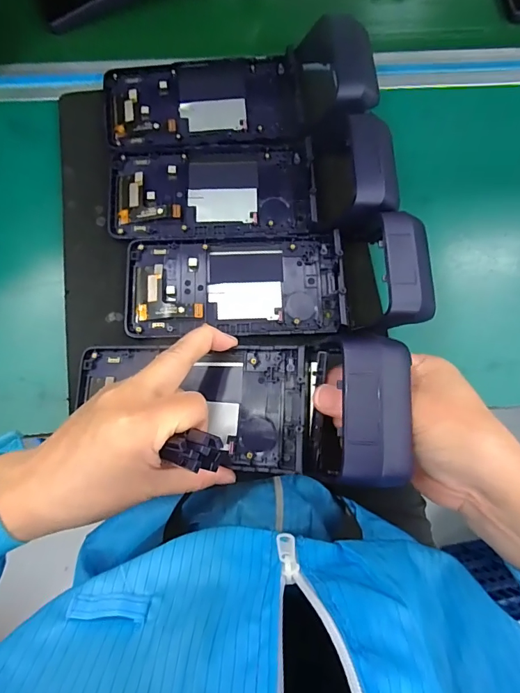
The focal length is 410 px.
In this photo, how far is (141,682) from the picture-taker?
0.572 ft

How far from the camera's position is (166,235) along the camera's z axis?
32.7 cm

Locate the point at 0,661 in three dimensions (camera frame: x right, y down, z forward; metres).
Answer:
(-0.110, 0.133, 0.175)

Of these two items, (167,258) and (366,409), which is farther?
(167,258)

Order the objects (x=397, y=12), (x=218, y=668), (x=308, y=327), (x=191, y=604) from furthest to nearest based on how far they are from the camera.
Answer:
(x=397, y=12) > (x=308, y=327) > (x=191, y=604) > (x=218, y=668)

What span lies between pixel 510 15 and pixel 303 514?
525mm

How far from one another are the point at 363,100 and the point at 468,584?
0.334 meters

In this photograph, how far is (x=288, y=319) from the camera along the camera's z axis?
315 millimetres

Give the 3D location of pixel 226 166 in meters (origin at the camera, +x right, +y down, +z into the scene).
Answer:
(-0.028, -0.152, 0.347)

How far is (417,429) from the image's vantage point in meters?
0.224

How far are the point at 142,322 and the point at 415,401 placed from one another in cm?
20.0

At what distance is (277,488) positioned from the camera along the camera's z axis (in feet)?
1.206

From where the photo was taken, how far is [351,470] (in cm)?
21.3

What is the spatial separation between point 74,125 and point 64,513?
1.042 ft

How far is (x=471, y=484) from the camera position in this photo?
0.702 ft

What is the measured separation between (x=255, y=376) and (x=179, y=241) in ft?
0.430

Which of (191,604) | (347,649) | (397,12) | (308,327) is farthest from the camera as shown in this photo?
(397,12)

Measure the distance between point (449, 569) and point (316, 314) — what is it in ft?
0.602

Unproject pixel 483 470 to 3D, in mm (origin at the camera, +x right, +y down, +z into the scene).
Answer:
(111, 62, 208)

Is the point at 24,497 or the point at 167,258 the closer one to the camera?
the point at 24,497

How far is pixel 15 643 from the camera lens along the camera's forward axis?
0.598 ft

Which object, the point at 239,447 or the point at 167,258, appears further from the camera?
the point at 167,258

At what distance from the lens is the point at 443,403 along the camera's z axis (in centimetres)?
22.8
